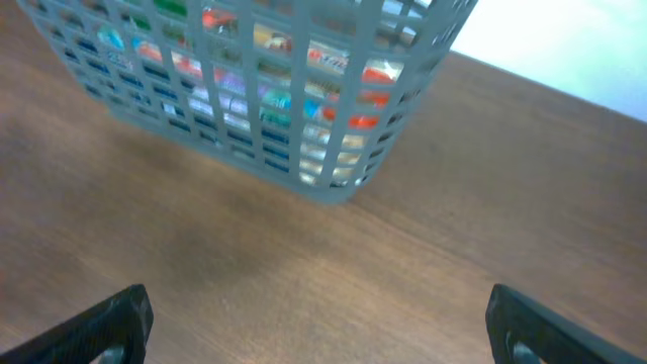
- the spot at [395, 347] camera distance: 0.284 meters
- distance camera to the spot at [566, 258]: 0.362 meters
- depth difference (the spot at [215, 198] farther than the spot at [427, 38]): 0.173 meters
